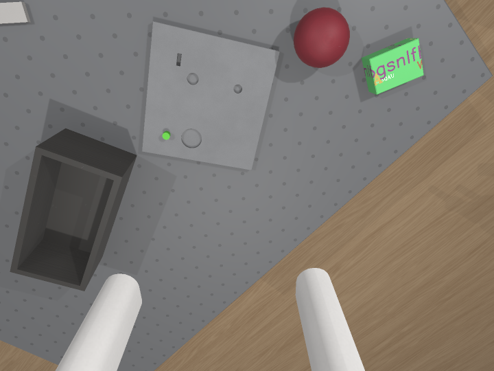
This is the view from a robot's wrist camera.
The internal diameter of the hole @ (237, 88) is 1.0 centimeters.
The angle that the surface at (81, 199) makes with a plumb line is 90 deg.
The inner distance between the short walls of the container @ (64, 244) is 15.4 centimeters.
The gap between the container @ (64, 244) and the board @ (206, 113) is 1.1 centimeters.
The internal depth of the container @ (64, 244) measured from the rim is 6.1 centimeters.
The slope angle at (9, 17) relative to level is 0 deg.
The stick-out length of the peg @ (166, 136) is 0.7 centimeters.
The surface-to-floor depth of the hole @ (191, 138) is 0.4 centimeters.
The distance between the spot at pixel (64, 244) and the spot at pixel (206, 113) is 27.0 centimeters.
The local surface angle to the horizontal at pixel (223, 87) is 0 deg.
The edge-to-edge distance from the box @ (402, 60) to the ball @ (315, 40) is 3.3 centimeters.
